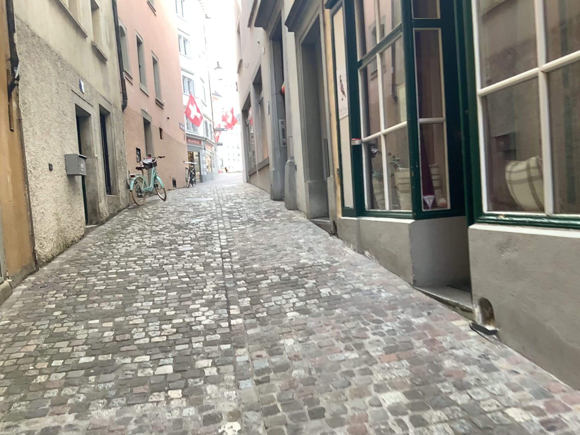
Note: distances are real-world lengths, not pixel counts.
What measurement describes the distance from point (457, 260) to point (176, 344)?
235 centimetres

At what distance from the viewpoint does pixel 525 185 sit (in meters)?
2.67

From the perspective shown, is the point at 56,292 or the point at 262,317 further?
the point at 56,292

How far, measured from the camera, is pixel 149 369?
2.84 m

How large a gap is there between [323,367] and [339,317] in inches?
29.2

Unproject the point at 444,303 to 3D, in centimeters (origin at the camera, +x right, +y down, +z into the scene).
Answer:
(116, 63, 354)

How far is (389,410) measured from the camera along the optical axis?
222cm

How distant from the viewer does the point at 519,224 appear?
8.60ft

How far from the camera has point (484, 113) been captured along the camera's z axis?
2.94 m

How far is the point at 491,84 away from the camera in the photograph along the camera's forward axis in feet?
9.55

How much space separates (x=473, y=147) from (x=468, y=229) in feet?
1.69

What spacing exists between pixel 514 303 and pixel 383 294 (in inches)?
49.1

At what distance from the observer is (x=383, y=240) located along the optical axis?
454cm

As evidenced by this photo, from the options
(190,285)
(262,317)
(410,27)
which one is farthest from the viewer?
(190,285)

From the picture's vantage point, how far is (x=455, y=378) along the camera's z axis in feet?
8.02

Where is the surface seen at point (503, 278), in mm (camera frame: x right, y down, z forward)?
(1228, 344, 2727)

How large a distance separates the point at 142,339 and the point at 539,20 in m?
3.07

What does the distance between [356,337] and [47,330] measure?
2233mm

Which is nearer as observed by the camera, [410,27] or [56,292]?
[410,27]

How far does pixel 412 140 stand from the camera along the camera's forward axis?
396 centimetres

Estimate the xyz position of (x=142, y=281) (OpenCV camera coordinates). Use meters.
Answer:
(-1.39, 0.62, 4.71)

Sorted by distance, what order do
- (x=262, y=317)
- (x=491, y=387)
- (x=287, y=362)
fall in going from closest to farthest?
(x=491, y=387), (x=287, y=362), (x=262, y=317)

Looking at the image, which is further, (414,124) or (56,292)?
(56,292)
